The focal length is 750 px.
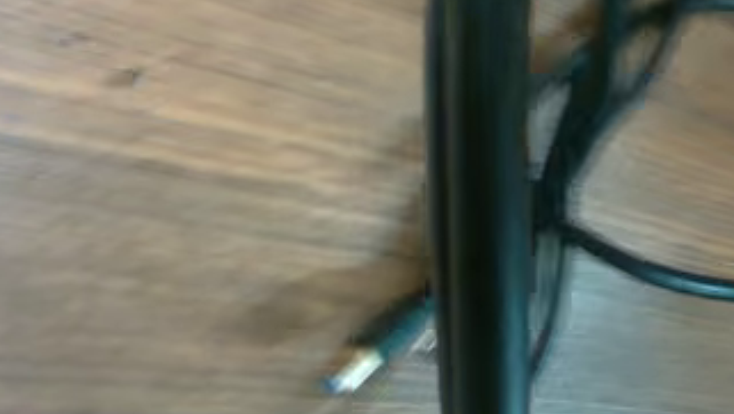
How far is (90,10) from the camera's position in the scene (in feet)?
0.595

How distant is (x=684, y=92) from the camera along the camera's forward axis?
0.242m

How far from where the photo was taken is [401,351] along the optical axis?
0.738ft

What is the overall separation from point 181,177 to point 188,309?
0.035m

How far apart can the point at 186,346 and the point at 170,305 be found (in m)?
0.012

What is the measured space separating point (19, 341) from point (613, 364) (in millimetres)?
183

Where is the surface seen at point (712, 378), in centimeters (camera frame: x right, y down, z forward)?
(13.7, 6.9, 27.5)

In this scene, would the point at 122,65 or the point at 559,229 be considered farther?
the point at 559,229

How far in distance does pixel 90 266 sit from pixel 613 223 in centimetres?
15.8

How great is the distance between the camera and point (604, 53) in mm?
224

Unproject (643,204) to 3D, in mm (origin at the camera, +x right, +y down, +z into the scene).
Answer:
(96, -1, 246)

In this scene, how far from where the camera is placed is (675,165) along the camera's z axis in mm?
248

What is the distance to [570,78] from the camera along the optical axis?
0.740 feet

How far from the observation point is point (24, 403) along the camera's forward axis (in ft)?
0.635

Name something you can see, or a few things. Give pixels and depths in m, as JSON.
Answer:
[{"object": "silver-tipped plug", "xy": [367, 367], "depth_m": 0.222}]

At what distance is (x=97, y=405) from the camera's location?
19.9cm

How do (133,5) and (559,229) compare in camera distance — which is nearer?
(133,5)

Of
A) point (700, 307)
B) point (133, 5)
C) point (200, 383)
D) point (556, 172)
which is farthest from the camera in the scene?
point (700, 307)
